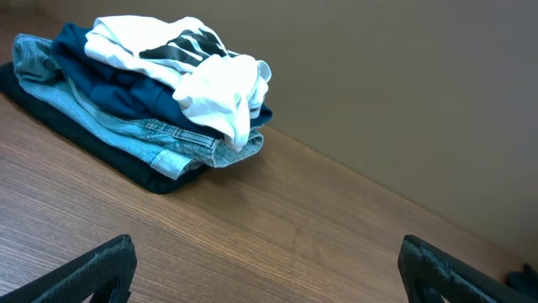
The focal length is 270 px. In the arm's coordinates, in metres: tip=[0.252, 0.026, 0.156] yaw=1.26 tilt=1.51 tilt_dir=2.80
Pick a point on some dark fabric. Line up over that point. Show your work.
Dark fabric: pixel (131, 96)
Going straight down, the gripper lands: below the picture
Error right in the picture: about -0.134 m
Error up in the picture: about 0.243 m
Picture right, in the arm's axes = (cos(yaw), sin(yaw)) = (cos(1.26), sin(1.26)) = (0.306, 0.952)
Picture up, in the arm's axes = (-sin(yaw), cos(yaw)) = (-0.952, 0.306)
Move = error right * picture right + error up * picture up = -0.134 * (0.306, 0.952) + 0.243 * (-0.952, 0.306) = (-0.272, -0.053) m
Goal = tip + move = (0.252, 0.026) + (-0.272, -0.053) = (-0.020, -0.027) m
Length of the move = sqrt((-0.272)^2 + (-0.053)^2) = 0.277 m
Lined up to begin with (within 0.02 m)? 0.277 >= 0.02, so no
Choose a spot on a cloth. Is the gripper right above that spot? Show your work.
Cloth: pixel (176, 51)
Going straight down, the gripper lands: below the picture
Error right in the picture: about -0.106 m
Error up in the picture: about 0.266 m
Picture right, in the arm's axes = (cos(yaw), sin(yaw)) = (cos(1.26), sin(1.26)) = (0.306, 0.952)
Picture up, in the arm's axes = (-sin(yaw), cos(yaw)) = (-0.952, 0.306)
Move = error right * picture right + error up * picture up = -0.106 * (0.306, 0.952) + 0.266 * (-0.952, 0.306) = (-0.286, -0.020) m
Goal = tip + move = (0.252, 0.026) + (-0.286, -0.020) = (-0.034, 0.006) m
Length of the move = sqrt((-0.286)^2 + (-0.020)^2) = 0.287 m
Lined up (within 0.02 m)? 0.287 >= 0.02, so no
